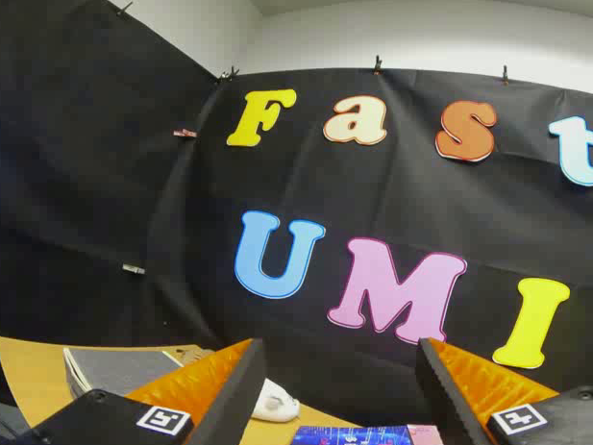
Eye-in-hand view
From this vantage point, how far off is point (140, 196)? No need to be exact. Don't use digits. one thousand two hundred sixty millimetres
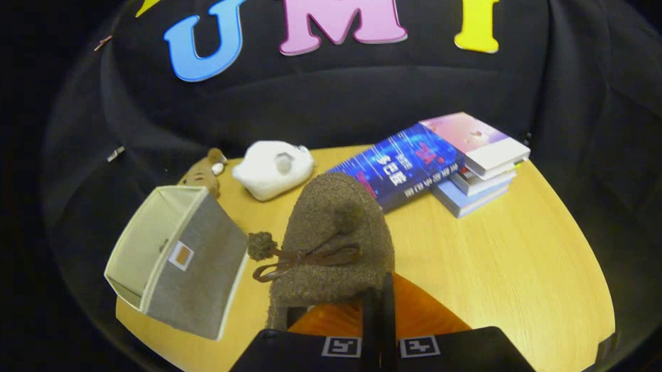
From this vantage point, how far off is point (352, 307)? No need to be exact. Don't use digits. one hundred three millimetres
